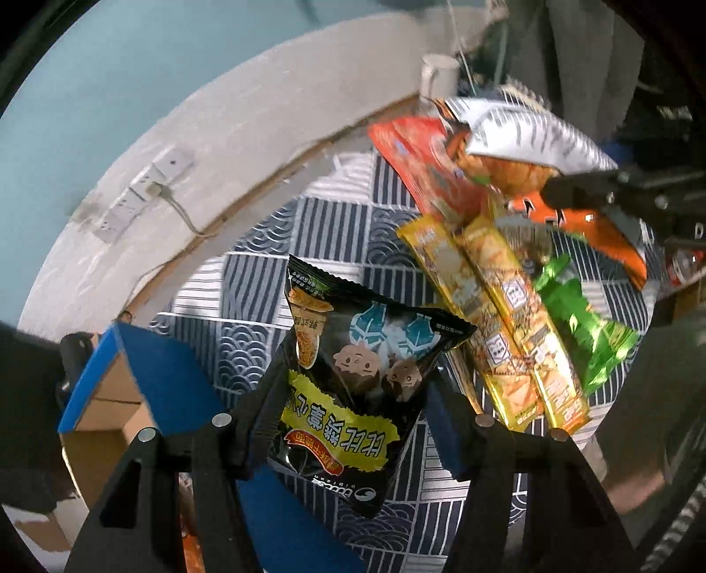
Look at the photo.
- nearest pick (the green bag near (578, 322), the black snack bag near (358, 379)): the black snack bag
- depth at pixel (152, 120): 0.391 m
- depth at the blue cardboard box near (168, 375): 0.189 m
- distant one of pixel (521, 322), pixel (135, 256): pixel (135, 256)
